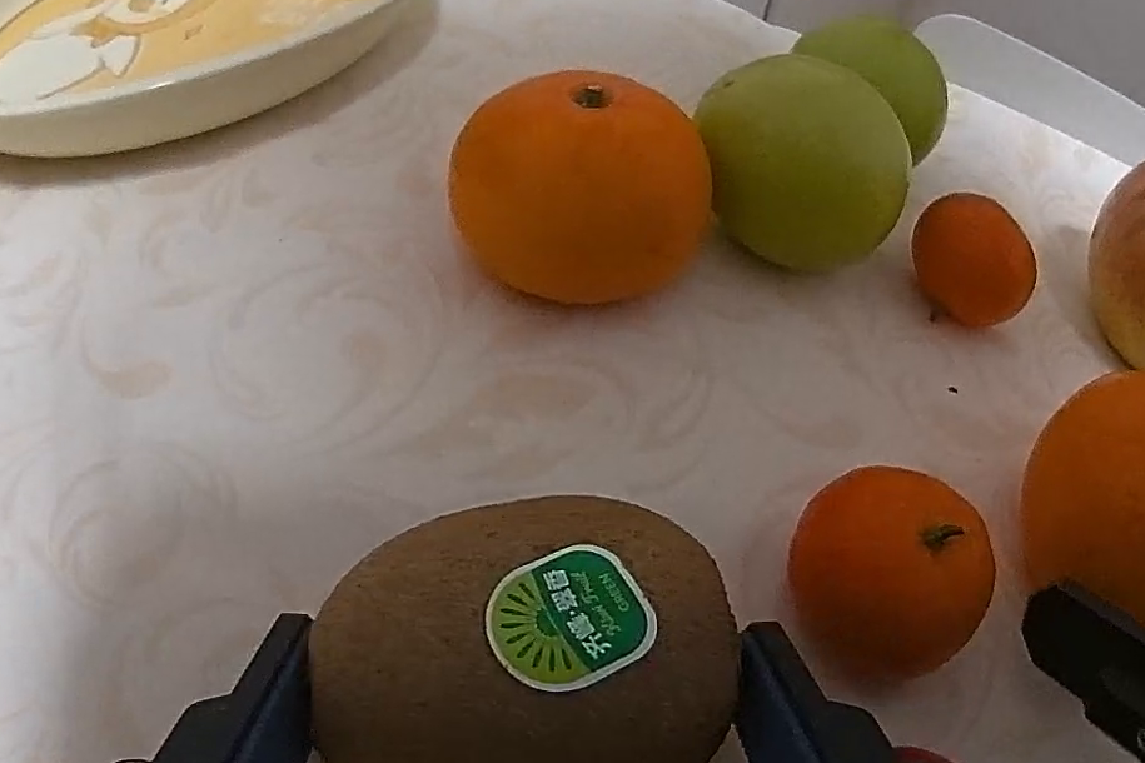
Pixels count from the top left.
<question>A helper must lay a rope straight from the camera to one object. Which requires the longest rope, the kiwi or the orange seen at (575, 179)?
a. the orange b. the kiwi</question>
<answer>a</answer>
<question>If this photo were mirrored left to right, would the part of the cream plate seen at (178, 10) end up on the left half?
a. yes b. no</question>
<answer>b</answer>
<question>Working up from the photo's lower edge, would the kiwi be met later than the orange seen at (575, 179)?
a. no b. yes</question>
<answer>a</answer>
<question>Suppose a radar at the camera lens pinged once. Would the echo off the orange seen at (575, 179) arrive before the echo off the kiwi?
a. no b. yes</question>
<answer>a</answer>
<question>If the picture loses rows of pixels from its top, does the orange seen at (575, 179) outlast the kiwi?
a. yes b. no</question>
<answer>b</answer>
